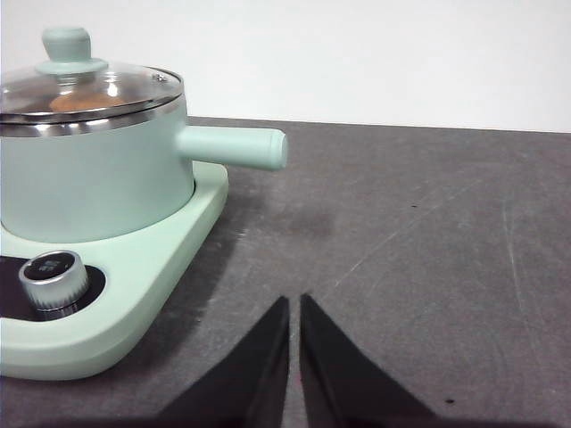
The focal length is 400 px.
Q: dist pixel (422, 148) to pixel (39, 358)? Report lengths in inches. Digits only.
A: 21.5
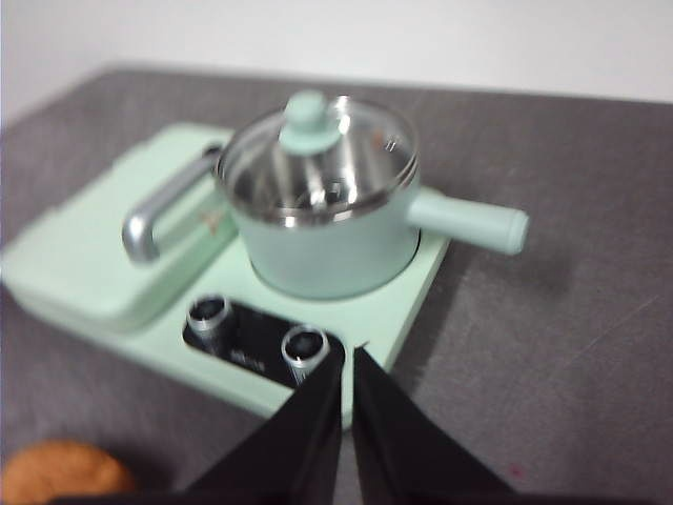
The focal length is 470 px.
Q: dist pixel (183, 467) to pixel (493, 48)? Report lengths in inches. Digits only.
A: 25.1
